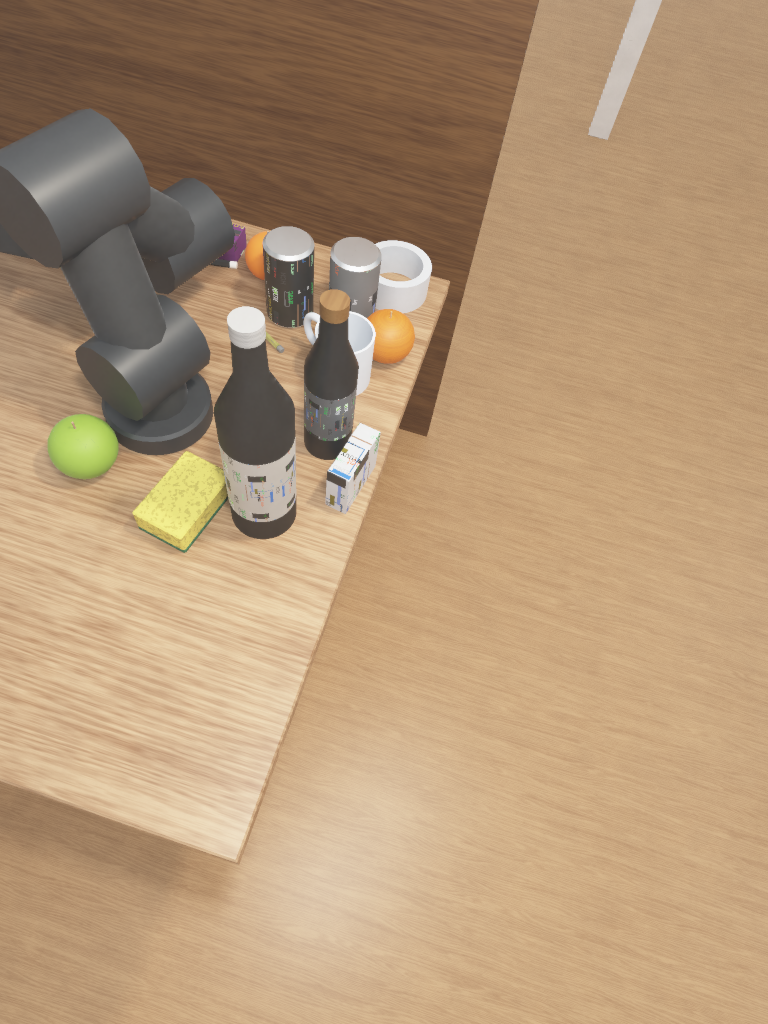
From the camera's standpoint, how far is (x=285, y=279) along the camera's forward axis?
88.3 centimetres

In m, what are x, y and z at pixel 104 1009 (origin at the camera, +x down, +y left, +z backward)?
(0.814, 0.457, -1.114)

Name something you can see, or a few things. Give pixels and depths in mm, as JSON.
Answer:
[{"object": "bottle", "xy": [330, 380], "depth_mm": 729}]

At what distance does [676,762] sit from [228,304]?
1246mm

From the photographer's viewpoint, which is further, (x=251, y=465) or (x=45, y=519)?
(x=45, y=519)

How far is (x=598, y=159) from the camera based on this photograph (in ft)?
8.320

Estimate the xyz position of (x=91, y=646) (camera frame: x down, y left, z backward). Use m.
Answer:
(0.139, 0.302, -0.702)

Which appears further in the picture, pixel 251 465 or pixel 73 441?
pixel 73 441

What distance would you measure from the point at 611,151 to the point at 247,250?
2.162 metres

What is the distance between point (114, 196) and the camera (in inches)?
24.09

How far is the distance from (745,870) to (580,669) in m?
0.475

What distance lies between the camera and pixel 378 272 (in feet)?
2.909

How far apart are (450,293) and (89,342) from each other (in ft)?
2.773

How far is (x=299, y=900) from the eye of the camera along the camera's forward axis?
122.0 cm

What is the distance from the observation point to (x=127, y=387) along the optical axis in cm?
72.2

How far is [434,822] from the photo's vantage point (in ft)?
4.296

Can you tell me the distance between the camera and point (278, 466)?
67.3cm

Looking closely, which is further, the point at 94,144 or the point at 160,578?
the point at 160,578
